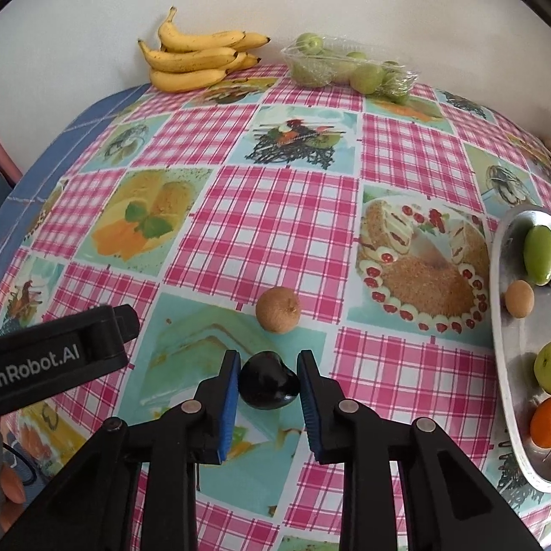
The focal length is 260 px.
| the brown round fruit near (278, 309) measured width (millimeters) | 24 |
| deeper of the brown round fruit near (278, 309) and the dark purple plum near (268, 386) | brown round fruit |
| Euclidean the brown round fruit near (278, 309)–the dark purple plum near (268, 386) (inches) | 1.6 |
